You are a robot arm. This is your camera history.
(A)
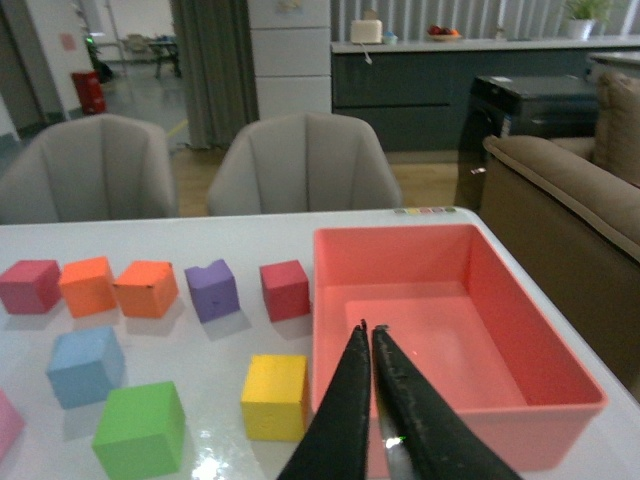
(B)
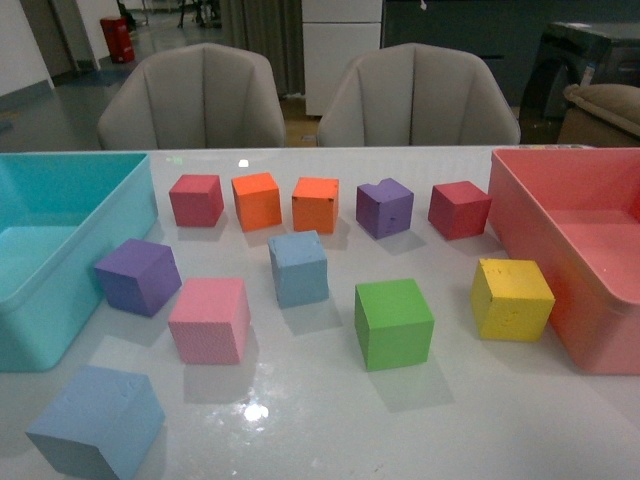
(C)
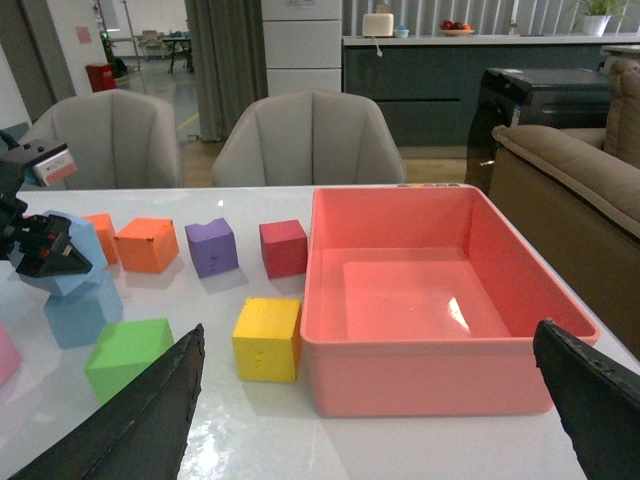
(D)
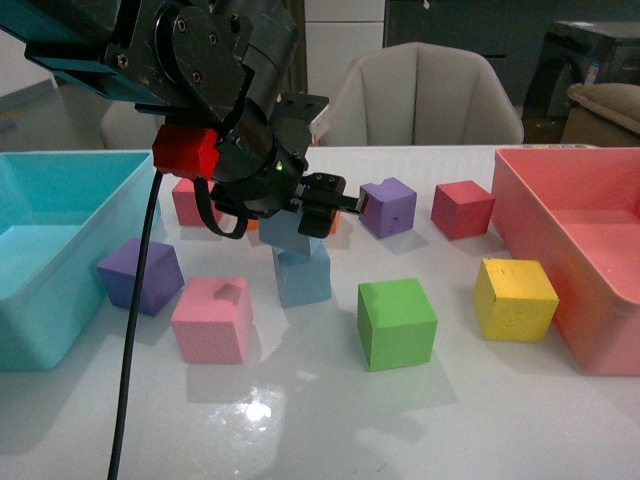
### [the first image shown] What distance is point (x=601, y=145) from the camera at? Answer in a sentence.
In camera coordinates, point (x=601, y=145) has a depth of 1507 mm.

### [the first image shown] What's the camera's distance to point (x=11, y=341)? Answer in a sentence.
The camera is separated from point (x=11, y=341) by 552 mm.

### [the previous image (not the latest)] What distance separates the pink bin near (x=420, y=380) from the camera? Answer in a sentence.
Seen from the camera, the pink bin near (x=420, y=380) lies at a depth of 344 mm.

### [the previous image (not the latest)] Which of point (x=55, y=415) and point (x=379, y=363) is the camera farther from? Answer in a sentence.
Comparing point (x=379, y=363) and point (x=55, y=415), the more distant object is point (x=55, y=415).

